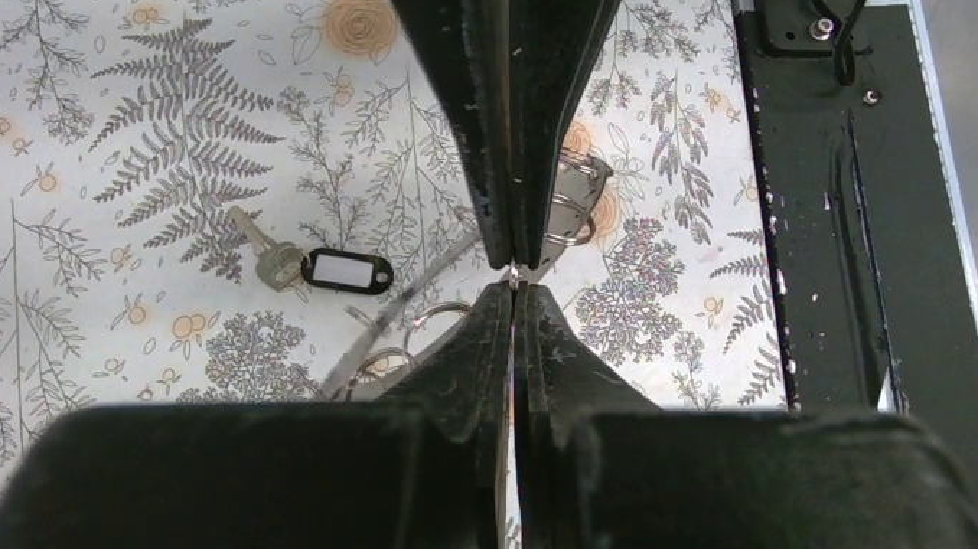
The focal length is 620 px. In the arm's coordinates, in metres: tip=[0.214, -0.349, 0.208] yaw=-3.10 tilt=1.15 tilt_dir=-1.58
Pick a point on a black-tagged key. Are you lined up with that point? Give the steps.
Black-tagged key: at (342, 271)
Where the gripper would land if lowered vertically: (489, 352)
Offset right in the image ≈ -0.080 m
Offset up in the image ≈ 0.041 m
Image right, in the arm's axes = (cos(yaw), sin(yaw)) = (cos(-3.10), sin(-3.10)) = (-0.999, -0.042)
Image up, in the arm's axes = (-sin(yaw), cos(yaw)) = (0.042, -0.999)
Move = offset right × image right + offset up × image up = -0.080 × (-0.999, -0.042) + 0.041 × (0.042, -0.999) = (0.082, -0.038) m
New position = tip + move = (0.214, -0.349) + (0.082, -0.038) = (0.296, -0.387) m
Length of the move = √(0.082² + (-0.038)²) = 0.090 m
Lined up (within 0.02 m)? 0.090 ≥ 0.02, so no
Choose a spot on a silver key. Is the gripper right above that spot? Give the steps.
Silver key: at (279, 257)
Where the gripper would land if lowered vertically: (489, 352)
Offset right in the image ≈ -0.114 m
Offset up in the image ≈ 0.049 m
Image right, in the arm's axes = (cos(yaw), sin(yaw)) = (cos(-3.10), sin(-3.10)) = (-0.999, -0.042)
Image up, in the arm's axes = (-sin(yaw), cos(yaw)) = (0.042, -0.999)
Move = offset right × image right + offset up × image up = -0.114 × (-0.999, -0.042) + 0.049 × (0.042, -0.999) = (0.116, -0.044) m
New position = tip + move = (0.214, -0.349) + (0.116, -0.044) = (0.330, -0.393) m
Length of the move = √(0.116² + (-0.044)²) = 0.124 m
Lined up (within 0.02 m)? 0.124 ≥ 0.02, so no
